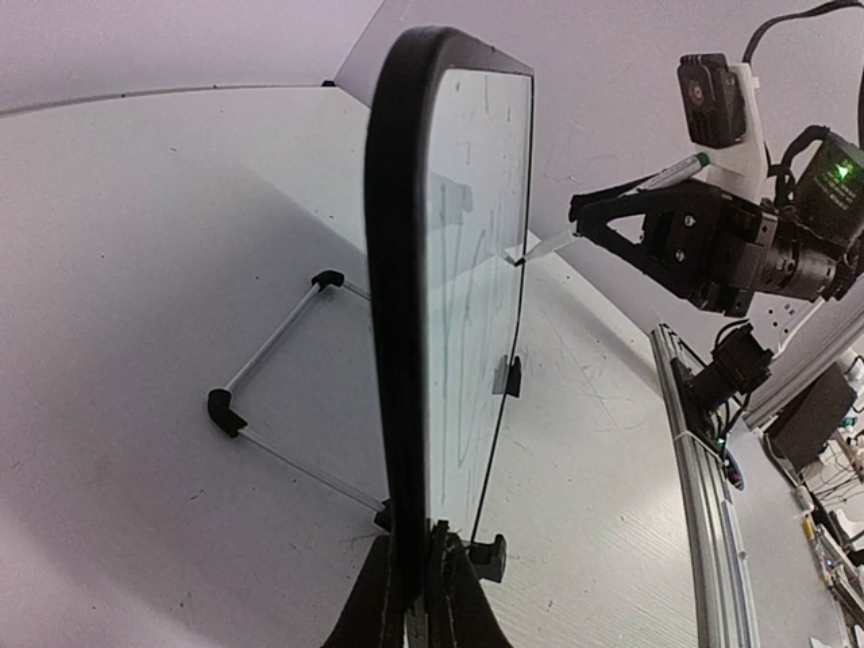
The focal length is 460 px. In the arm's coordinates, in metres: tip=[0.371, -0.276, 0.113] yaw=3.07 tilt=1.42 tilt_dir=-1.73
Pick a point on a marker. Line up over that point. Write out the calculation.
Marker: pixel (691, 165)
Going straight down, the gripper lands at: (277, 634)
Offset right in the image ≈ 0.115 m
Offset up in the image ≈ 0.189 m
Image right, in the arm's axes = (cos(yaw), sin(yaw)) = (cos(3.07), sin(3.07)) = (-0.997, 0.072)
Image up, in the arm's axes = (-sin(yaw), cos(yaw)) = (-0.072, -0.997)
Move = offset right * image right + offset up * image up = 0.115 * (-0.997, 0.072) + 0.189 * (-0.072, -0.997) = (-0.128, -0.180) m
Target = tip + move = (0.371, -0.276) + (-0.128, -0.180) = (0.243, -0.456) m
Length of the move = sqrt((-0.128)^2 + (-0.180)^2) = 0.221 m
Already lined up (within 0.02 m)? 0.221 >= 0.02, so no
